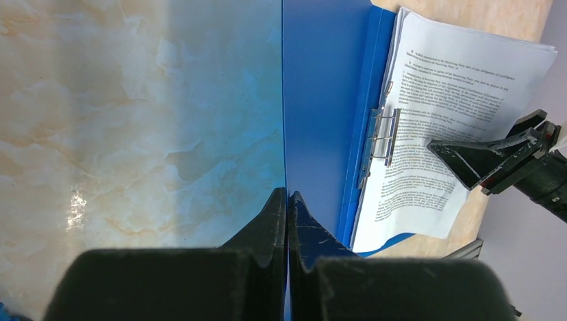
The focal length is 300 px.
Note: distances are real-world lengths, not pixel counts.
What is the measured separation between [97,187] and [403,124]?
0.346 meters

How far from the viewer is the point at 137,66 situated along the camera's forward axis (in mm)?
187

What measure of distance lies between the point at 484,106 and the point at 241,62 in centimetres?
32.8

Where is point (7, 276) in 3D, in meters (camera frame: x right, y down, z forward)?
(-0.164, 0.069, 0.176)

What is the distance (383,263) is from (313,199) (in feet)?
0.971

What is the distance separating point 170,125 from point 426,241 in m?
0.530

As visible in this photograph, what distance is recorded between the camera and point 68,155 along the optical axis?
0.177m

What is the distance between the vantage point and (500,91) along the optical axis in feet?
1.197

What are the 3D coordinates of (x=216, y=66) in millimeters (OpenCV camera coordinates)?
(-50, -70, 218)

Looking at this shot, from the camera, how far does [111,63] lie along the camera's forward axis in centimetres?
17.8

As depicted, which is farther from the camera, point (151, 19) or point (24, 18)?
point (151, 19)

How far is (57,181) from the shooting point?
0.177 metres

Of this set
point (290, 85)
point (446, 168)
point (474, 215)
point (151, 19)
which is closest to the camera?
point (151, 19)

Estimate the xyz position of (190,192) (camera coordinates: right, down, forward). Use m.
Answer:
(-0.074, 0.025, 0.233)

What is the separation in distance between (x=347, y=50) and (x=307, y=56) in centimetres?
5.4

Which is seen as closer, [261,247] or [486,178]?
[261,247]

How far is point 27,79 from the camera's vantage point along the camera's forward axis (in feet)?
0.514

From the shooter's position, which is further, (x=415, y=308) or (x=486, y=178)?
(x=486, y=178)

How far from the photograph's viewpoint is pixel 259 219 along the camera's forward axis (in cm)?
10.3

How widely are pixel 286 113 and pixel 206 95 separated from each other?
81 millimetres

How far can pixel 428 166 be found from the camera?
43.5cm

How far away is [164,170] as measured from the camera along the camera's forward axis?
0.216 metres

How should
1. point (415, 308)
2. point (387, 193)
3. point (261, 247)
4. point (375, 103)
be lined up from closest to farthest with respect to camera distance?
point (415, 308) < point (261, 247) < point (375, 103) < point (387, 193)
